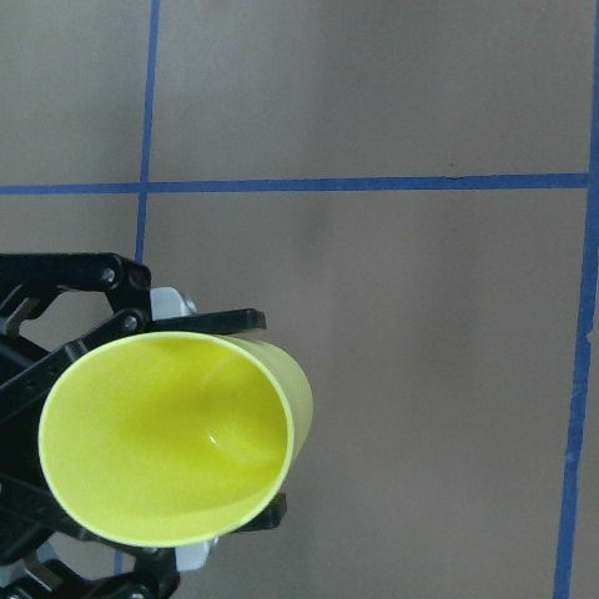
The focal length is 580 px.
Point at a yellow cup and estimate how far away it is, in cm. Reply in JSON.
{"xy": [171, 436], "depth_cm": 21.9}
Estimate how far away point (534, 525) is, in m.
0.40
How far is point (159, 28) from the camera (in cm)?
55.2
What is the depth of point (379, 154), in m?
0.45
